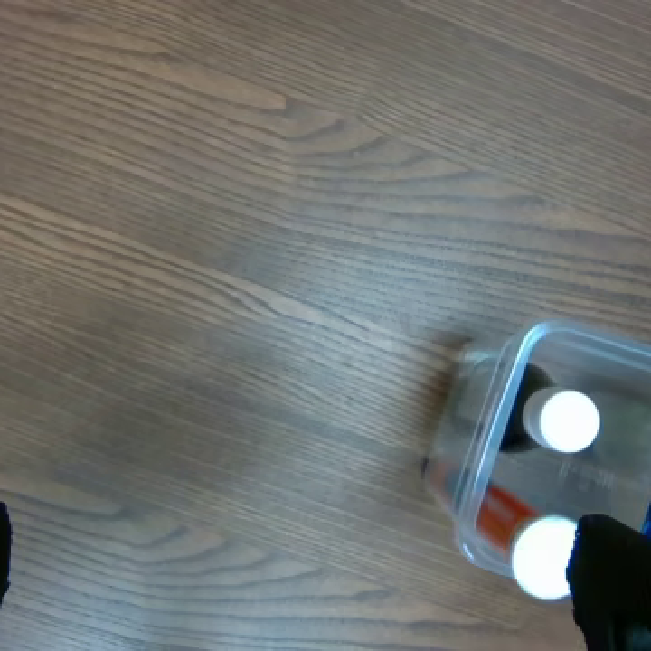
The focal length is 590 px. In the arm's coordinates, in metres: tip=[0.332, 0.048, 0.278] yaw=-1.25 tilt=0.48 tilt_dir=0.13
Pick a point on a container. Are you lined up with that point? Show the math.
Container: pixel (476, 472)
Where the gripper would land: (243, 387)
Offset right in the picture ≈ 0.115 m
Offset up in the picture ≈ -0.035 m
Picture right, in the arm's axes = (cos(yaw), sin(yaw)) = (cos(-1.25), sin(-1.25)) = (0.315, -0.949)
Picture up, in the arm's axes = (-sin(yaw), cos(yaw)) = (0.949, 0.315)
Move = offset right × picture right + offset up × picture up = 0.115 × (0.315, -0.949) + (-0.035) × (0.949, 0.315) = (0.003, -0.120) m
Goal = tip + move = (0.332, 0.048) + (0.003, -0.120) = (0.335, -0.072) m
Length of the move = √(0.003² + (-0.120)²) = 0.120 m
Lined up (within 0.02 m)? 0.120 ≥ 0.02, so no
